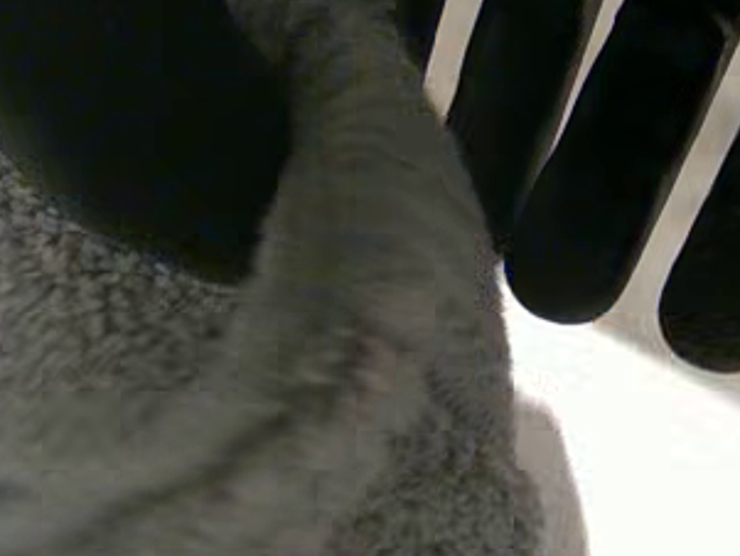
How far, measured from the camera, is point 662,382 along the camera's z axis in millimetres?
628

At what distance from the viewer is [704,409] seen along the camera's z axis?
61.5 centimetres

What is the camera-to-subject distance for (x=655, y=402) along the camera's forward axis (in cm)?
58.1

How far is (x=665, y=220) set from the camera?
66.6 centimetres

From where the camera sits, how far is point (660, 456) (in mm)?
499
